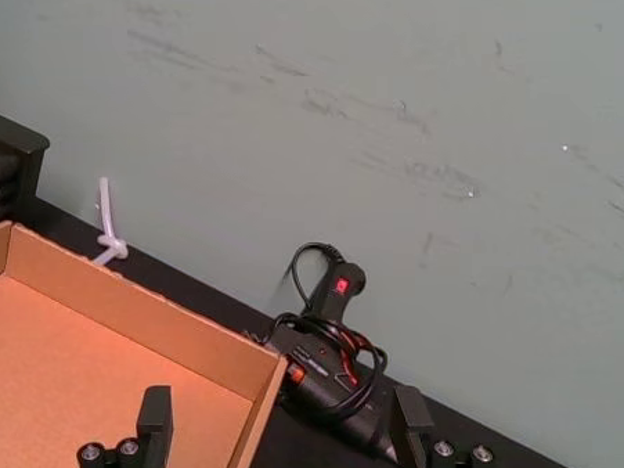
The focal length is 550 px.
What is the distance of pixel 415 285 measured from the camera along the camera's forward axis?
16.06 inches

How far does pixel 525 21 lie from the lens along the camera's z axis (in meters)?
0.339

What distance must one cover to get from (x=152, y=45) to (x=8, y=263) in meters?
0.184

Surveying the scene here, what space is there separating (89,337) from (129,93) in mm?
187

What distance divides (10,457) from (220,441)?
0.109 metres

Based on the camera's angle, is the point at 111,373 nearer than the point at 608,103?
Yes

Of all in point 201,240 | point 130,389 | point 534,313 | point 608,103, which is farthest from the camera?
point 201,240

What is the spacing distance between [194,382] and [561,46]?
11.90 inches

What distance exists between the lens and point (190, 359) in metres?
0.338

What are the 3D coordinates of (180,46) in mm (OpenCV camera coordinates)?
(-95, -134, 384)

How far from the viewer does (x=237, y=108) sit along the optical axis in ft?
1.282

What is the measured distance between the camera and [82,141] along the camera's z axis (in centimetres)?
42.5

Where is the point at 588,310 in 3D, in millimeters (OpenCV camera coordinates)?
(189, 53, 390)

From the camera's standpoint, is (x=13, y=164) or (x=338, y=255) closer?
(x=13, y=164)

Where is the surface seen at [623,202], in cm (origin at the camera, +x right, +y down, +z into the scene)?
(19.7, -2.0, 36.2)

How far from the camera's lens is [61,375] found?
0.965 feet

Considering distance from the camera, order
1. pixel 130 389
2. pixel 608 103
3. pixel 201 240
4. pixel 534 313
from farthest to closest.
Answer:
pixel 201 240 > pixel 534 313 > pixel 608 103 > pixel 130 389

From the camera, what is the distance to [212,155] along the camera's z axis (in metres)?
0.406

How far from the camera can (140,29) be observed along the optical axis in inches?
15.19

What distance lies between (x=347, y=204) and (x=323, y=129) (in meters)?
0.056

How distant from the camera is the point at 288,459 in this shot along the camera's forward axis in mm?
313

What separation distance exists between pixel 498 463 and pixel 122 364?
0.873ft

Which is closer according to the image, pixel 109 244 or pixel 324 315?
pixel 324 315
